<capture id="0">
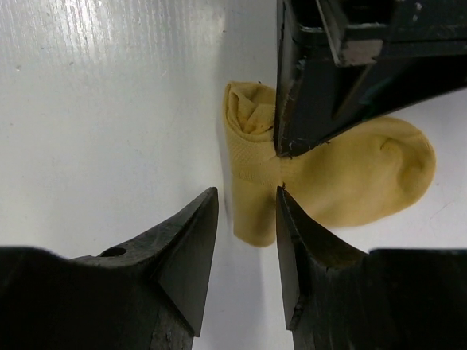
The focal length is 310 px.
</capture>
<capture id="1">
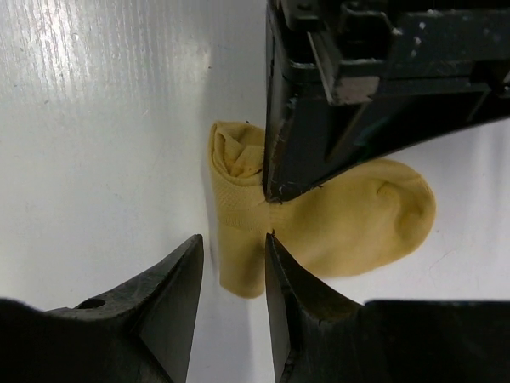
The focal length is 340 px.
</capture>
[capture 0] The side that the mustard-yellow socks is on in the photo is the right.
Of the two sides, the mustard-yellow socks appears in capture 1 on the right.
